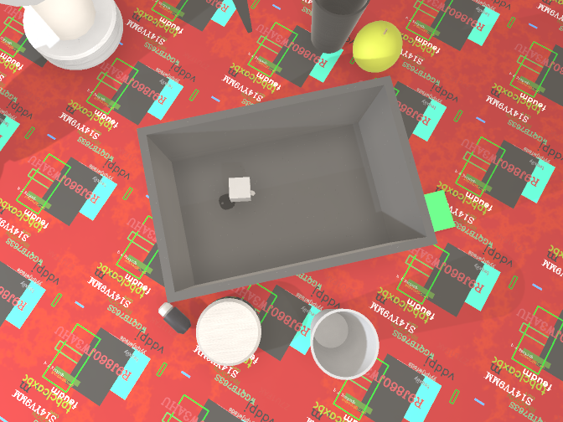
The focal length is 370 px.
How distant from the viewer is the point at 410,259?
0.528 m

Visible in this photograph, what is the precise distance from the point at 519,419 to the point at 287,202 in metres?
0.423

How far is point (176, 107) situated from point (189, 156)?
0.083 m

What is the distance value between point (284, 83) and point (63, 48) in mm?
323

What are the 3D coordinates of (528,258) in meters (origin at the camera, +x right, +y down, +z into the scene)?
(0.346, 0.067, 0.537)

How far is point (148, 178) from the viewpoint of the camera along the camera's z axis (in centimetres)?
40.4

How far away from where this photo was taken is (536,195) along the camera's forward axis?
0.550 m

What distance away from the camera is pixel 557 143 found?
0.563 m

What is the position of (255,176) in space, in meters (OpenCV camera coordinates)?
(-0.038, -0.050, 0.530)

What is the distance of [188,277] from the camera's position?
0.471 metres

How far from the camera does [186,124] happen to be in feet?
1.362

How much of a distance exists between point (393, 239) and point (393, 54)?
0.834 feet

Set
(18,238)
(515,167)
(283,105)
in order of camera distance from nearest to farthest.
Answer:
(283,105) < (18,238) < (515,167)

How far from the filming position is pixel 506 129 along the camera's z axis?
1.843 feet

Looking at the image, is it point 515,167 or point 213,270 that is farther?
point 515,167

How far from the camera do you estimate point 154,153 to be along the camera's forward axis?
16.99 inches

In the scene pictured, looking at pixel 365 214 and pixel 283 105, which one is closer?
pixel 283 105
